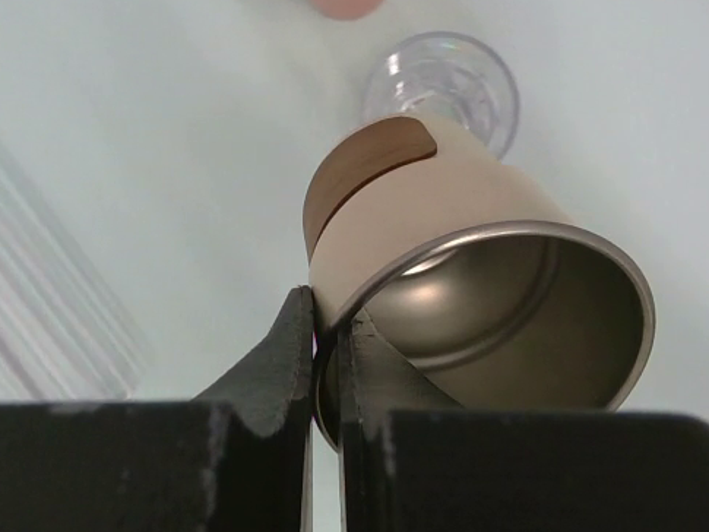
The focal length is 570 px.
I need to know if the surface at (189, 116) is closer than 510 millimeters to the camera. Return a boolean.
True

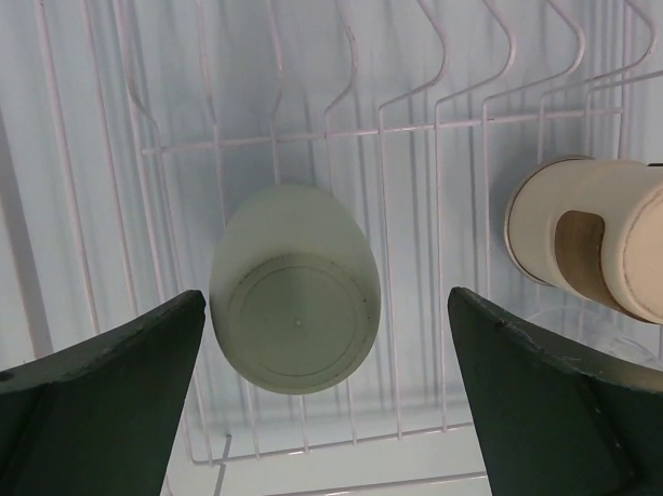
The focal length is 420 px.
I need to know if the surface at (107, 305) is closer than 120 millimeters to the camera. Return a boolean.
False

